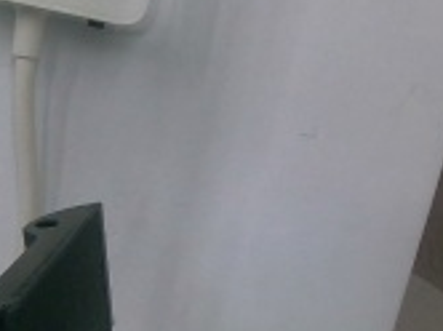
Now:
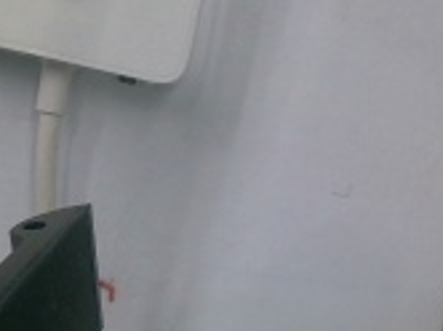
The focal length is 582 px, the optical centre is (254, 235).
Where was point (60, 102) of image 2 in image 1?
[34, 47]
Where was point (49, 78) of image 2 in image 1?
[23, 24]
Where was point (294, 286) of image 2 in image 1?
[266, 225]
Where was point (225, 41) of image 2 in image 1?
out of view
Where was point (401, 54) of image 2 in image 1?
out of view
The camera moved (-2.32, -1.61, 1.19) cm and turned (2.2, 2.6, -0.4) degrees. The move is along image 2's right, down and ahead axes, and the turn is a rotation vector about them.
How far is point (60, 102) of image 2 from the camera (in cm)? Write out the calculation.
In image 1: (34, 47)
Lens distortion: small
Without the rotation = (34, 47) rotated by (-2.2, -2.6, 0.4) degrees = (7, 67)
Parallax in x = 7 - 60 = -53 px
Pixels from centre = 7 - 254 = -247 px
Depth = (focal length × move right - pixels from centre × move ahead) / parallax = (582 × (-2.32) - (-247) × 1.19) / (-53) = (-1350.24 - (-293.93)) / (-53) = -1056.31 / (-53) = 19.9 cm
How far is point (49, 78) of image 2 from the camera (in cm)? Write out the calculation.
In image 1: (23, 24)
Lens distortion: small
Without the rotation = (23, 24) rotated by (-2.2, -2.6, 0.4) degrees = (-3, 43)
Parallax in x = -3 - 49 = -52 px
Pixels from centre = -3 - 254 = -257 px
Depth = (focal length × move right - pixels from centre × move ahead) / parallax = (582 × (-2.32) - (-257) × 1.19) / (-52) = (-1350.24 - (-305.83)) / (-52) = -1044.41 / (-52) = 20.1 cm
